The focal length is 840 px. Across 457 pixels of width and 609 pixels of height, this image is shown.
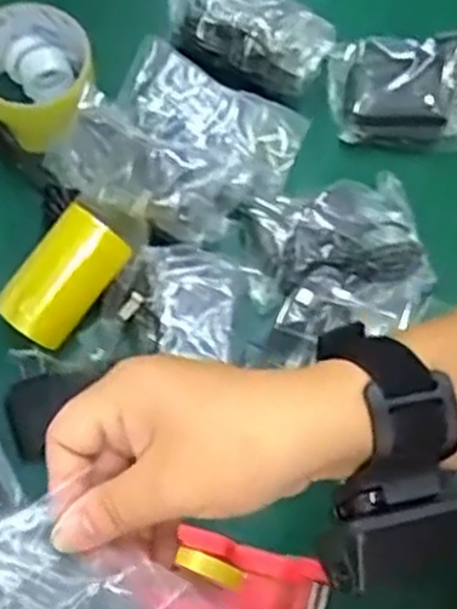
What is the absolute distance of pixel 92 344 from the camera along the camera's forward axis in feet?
1.644

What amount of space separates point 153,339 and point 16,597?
10.17 inches

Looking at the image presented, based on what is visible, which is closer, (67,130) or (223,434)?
(223,434)

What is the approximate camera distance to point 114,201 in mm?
549

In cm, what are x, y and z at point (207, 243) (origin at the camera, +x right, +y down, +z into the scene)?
(-1.4, -4.0, 57.3)

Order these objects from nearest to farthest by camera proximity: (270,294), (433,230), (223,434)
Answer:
(223,434), (270,294), (433,230)

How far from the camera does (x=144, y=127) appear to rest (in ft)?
1.887

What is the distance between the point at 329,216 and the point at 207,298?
0.321 ft

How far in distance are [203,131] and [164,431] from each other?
1.072ft

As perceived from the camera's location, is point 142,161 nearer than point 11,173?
Yes

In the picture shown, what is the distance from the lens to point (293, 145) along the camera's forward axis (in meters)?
0.593

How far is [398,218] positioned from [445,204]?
14.3cm

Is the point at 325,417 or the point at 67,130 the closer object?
the point at 325,417

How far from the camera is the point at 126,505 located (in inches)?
11.91

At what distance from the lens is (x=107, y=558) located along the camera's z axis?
12.14 inches

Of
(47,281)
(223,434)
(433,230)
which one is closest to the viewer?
(223,434)

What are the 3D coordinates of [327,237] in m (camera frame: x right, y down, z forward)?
(0.065, -0.043, 0.561)

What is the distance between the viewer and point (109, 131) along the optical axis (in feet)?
1.834

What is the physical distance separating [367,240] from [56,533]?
331 millimetres

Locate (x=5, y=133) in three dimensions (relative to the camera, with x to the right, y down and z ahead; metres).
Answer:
(-0.150, -0.115, 0.577)

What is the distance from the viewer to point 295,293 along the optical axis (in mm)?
551

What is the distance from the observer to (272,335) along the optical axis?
54.1 centimetres
